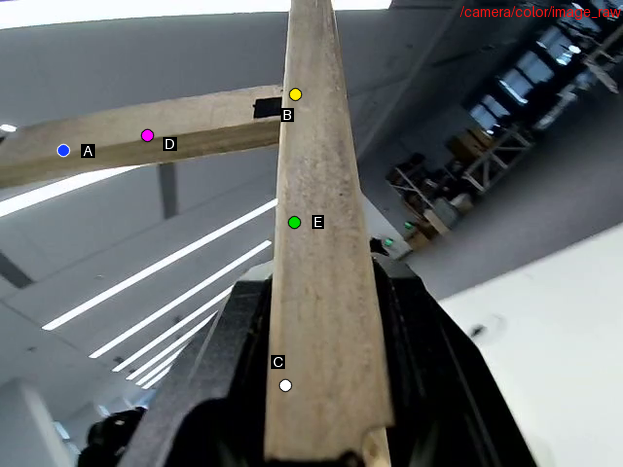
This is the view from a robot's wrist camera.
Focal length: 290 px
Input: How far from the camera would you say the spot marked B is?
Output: 0.09 meters
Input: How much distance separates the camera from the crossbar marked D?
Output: 0.15 meters
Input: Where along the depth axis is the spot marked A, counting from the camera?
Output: 0.15 meters
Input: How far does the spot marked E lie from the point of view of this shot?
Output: 0.07 meters
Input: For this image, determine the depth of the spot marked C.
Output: 0.06 meters
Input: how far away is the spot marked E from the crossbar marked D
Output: 0.12 meters
